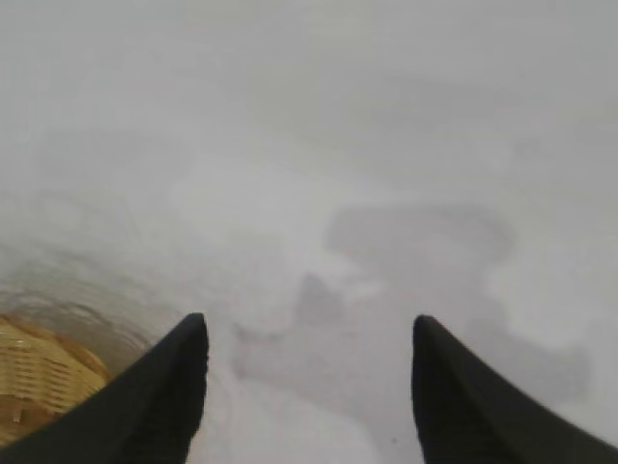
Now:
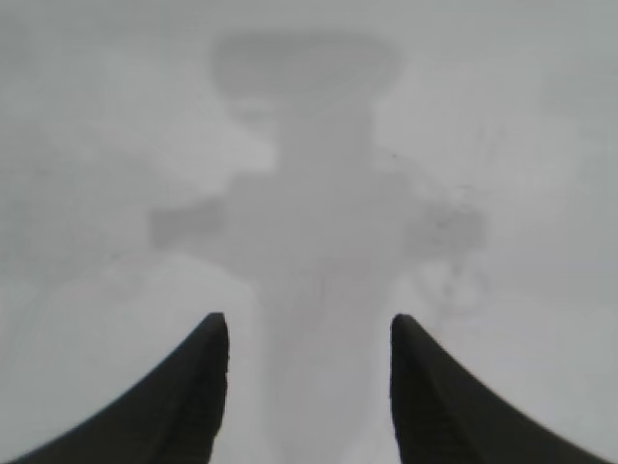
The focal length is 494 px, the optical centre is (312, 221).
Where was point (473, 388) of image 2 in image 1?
on the gripper
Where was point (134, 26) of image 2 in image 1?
[466, 217]
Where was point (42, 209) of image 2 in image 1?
[331, 369]
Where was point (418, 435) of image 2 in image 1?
on the gripper
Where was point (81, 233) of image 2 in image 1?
[362, 404]
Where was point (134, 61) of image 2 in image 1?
[459, 248]
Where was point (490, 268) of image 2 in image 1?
out of view
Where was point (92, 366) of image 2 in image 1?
out of view
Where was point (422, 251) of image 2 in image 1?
out of view
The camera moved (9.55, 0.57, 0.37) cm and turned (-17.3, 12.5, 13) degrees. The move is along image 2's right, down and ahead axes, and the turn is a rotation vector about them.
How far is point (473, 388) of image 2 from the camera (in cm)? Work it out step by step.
Match in image 1: it moves with the camera, so can't triangulate
Depth ≈ 8.7 cm
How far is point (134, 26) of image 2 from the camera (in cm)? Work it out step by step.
Match in image 1: (466, 217)
Lens distortion: small
With the camera's turn undone = (466, 217) rotated by (17.3, -12.5, -13) degrees = (337, 43)
Parallax in x = 337 - 134 = 203 px
Pixels from centre = 337 - 312 = 25 px
Depth = (focal length · move right - pixels from centre · move ahead) / parallax = (494 · 9.55 - 25 · 0.37) / 203 = (4717.7 - 9.25) / 203 = 4708.45 / 203 = 23.2 cm
